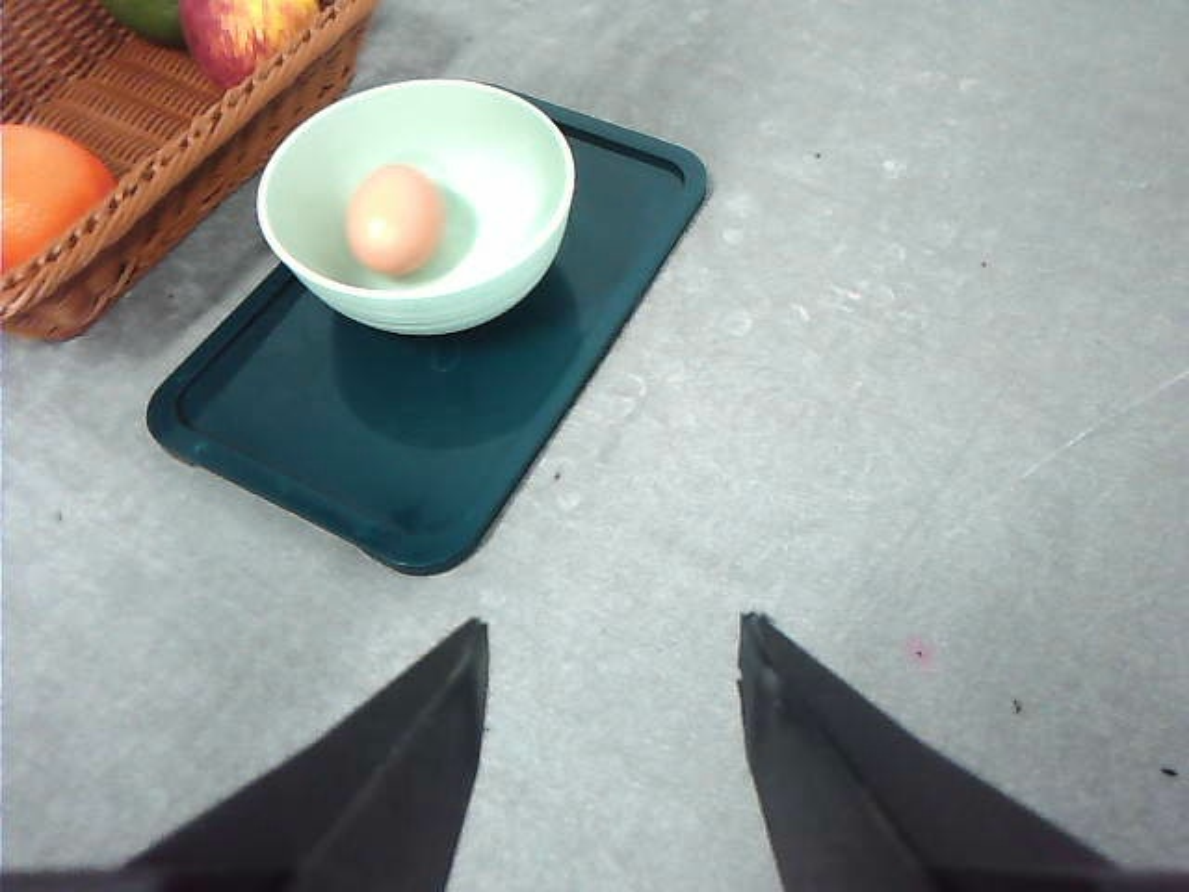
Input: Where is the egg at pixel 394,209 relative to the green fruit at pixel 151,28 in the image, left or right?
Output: right
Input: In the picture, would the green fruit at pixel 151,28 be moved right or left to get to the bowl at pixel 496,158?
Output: right
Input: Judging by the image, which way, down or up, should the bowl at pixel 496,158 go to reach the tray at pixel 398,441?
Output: down
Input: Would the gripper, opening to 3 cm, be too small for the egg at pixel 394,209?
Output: yes
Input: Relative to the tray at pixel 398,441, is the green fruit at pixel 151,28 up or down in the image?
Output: up
